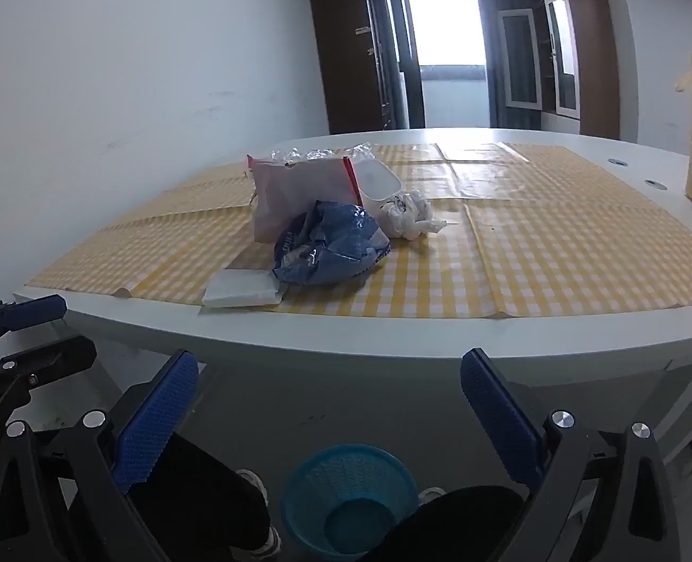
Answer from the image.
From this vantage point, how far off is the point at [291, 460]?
86.8 cm
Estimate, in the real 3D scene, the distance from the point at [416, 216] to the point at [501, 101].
337.7 cm
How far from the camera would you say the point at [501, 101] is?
274.9 cm
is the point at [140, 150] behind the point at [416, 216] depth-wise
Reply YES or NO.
YES
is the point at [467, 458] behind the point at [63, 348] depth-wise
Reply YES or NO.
YES
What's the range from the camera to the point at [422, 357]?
21.3 cm
